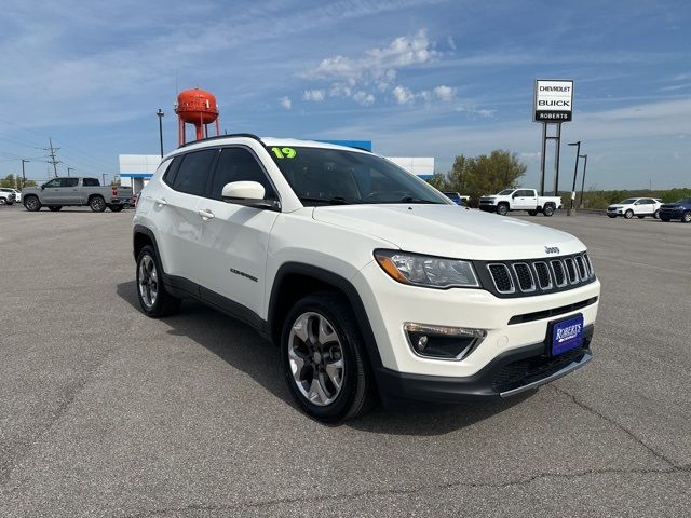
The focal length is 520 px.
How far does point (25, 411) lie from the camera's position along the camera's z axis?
3.29m

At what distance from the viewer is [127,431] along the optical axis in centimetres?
306

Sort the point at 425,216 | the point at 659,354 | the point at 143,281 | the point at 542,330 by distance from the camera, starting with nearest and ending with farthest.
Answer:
the point at 542,330
the point at 425,216
the point at 659,354
the point at 143,281

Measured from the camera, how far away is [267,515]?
2309mm

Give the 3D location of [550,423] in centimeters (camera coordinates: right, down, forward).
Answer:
(127, 102, 324)

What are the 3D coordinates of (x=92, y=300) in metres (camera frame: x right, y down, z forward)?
(-3.16, 0.52, 6.49)

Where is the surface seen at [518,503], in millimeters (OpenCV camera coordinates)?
(806, 1138, 2420)

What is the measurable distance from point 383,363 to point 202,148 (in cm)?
312

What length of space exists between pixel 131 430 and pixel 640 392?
3.48 meters

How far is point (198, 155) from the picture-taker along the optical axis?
16.3ft

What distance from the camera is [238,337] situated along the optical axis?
16.2 feet

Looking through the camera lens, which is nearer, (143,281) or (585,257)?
(585,257)

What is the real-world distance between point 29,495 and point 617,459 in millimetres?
2970

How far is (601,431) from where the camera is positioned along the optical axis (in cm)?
316

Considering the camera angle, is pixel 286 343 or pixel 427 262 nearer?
pixel 427 262

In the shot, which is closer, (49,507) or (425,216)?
(49,507)

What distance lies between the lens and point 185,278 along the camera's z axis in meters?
4.75

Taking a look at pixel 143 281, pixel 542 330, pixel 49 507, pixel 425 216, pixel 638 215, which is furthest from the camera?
pixel 638 215

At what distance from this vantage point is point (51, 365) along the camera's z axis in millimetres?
4137

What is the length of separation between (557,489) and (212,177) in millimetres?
3519

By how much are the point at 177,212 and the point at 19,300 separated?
3.08 metres

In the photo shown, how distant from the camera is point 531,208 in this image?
3925 cm

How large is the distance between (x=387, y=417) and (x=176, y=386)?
1542mm
